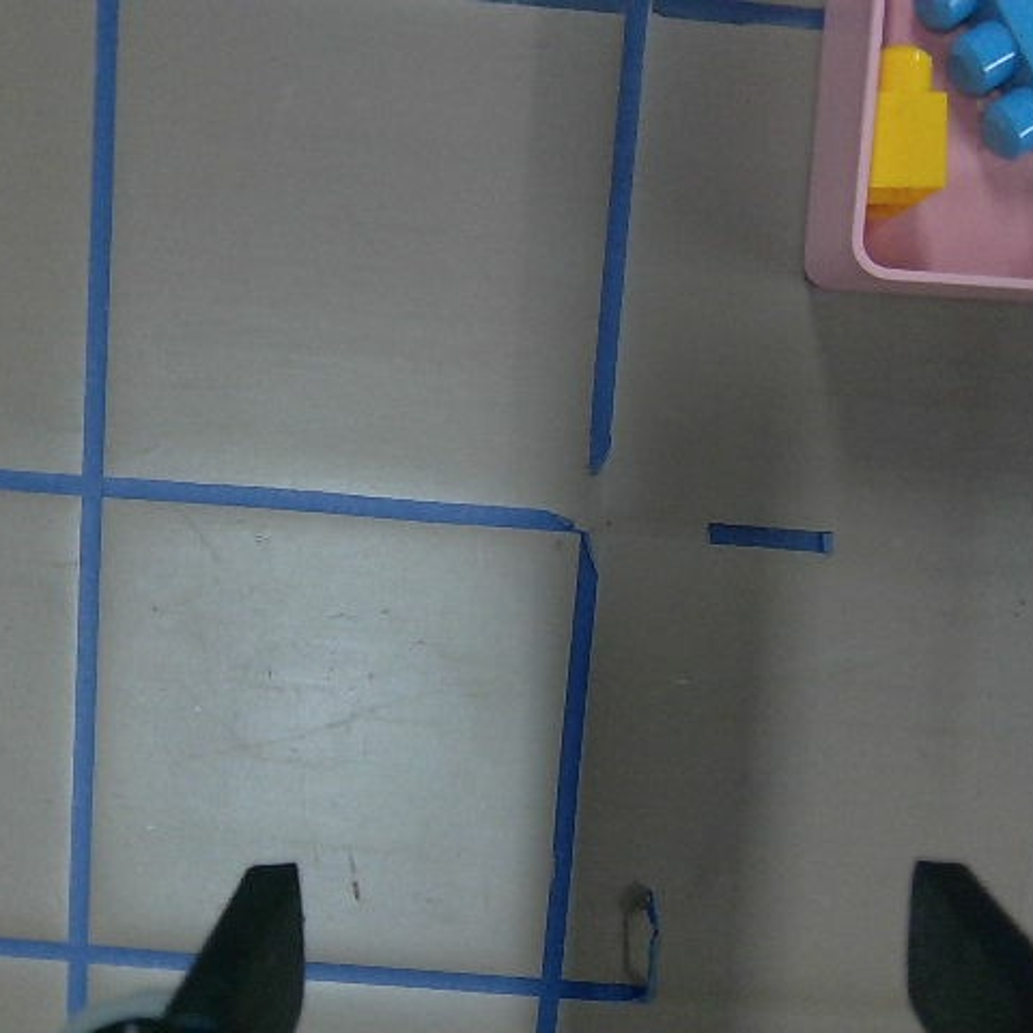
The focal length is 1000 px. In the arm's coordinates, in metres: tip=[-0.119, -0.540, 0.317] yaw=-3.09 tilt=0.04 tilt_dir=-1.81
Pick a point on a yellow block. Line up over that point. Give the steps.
Yellow block: at (909, 162)
Going straight down, the gripper lands at: (558, 592)
Error right in the picture ~ 0.142 m
Error up in the picture ~ 0.179 m
Picture right, in the arm's axes = (cos(yaw), sin(yaw)) = (cos(-3.09), sin(-3.09)) = (-0.999, -0.052)
Picture up, in the arm's axes = (-sin(yaw), cos(yaw)) = (0.052, -0.999)
Move = error right * picture right + error up * picture up = 0.142 * (-0.999, -0.052) + 0.179 * (0.052, -0.999) = (-0.133, -0.186) m
Goal = tip + move = (-0.119, -0.540) + (-0.133, -0.186) = (-0.252, -0.726) m
Distance to move = sqrt((-0.133)**2 + (-0.186)**2) = 0.229 m
Lined up already (within 0.02 m)? 0.229 >= 0.02, so no
